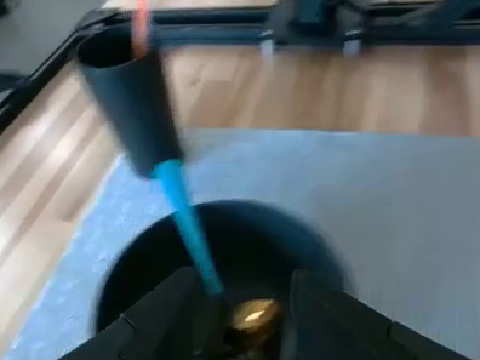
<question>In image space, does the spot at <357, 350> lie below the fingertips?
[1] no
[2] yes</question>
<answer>[2] yes</answer>
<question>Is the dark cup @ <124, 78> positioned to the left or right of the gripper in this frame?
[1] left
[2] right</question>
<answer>[1] left</answer>
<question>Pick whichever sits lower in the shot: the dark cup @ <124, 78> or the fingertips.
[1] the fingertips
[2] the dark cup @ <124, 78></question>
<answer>[1] the fingertips</answer>
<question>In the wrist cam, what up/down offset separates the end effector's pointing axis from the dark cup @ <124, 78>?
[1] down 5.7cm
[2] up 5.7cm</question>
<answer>[2] up 5.7cm</answer>
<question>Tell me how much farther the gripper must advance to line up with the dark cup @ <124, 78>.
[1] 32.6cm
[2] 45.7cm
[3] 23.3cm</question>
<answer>[3] 23.3cm</answer>
